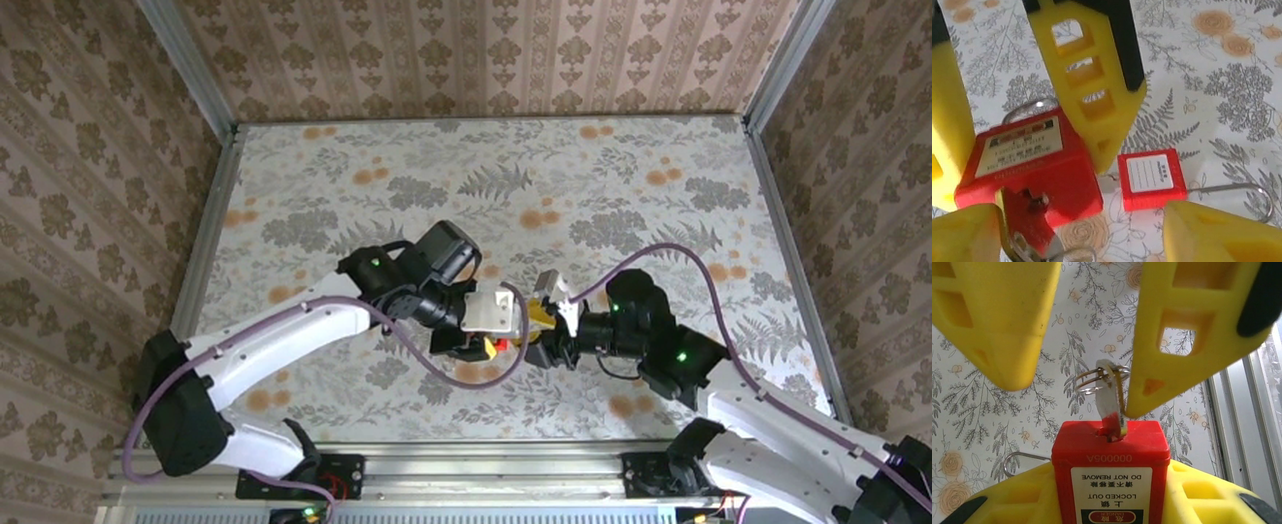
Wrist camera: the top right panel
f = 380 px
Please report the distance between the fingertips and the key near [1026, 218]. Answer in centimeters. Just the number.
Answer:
1.5
